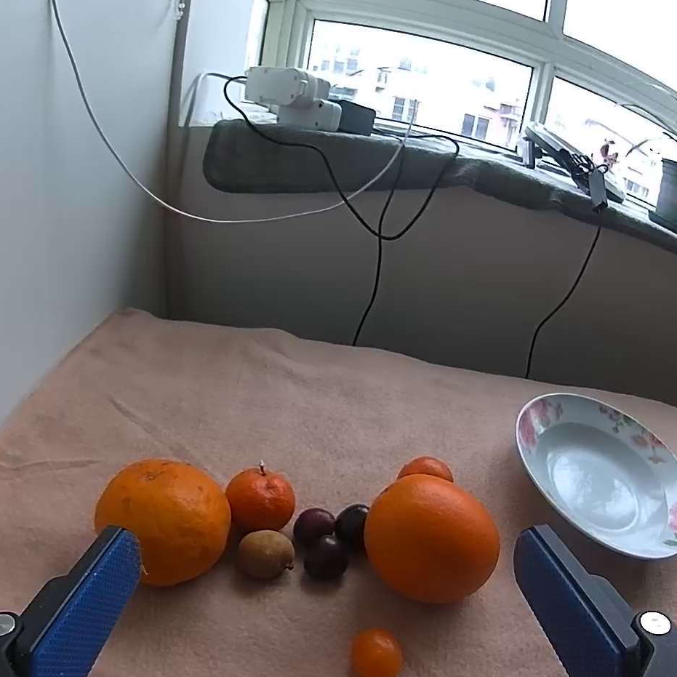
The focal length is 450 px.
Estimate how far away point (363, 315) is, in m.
0.551
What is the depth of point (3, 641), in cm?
5.6
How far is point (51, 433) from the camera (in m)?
0.280
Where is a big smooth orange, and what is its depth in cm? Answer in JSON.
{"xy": [431, 539], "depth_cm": 20.1}
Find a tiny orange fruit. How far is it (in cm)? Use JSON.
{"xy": [377, 654], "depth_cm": 18.1}
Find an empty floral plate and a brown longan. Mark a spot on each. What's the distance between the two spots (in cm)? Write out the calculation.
Empty floral plate: at (607, 474), depth ≈ 32.2 cm
Brown longan: at (265, 554), depth ≈ 22.0 cm
Gap across the image ≈ 27.0 cm
Depth gap = 32.2 − 22.0 = 10.2 cm
Distance = √(gap across the image² + depth gap²) = √(27.0² + 10.2²) = 28.9 cm
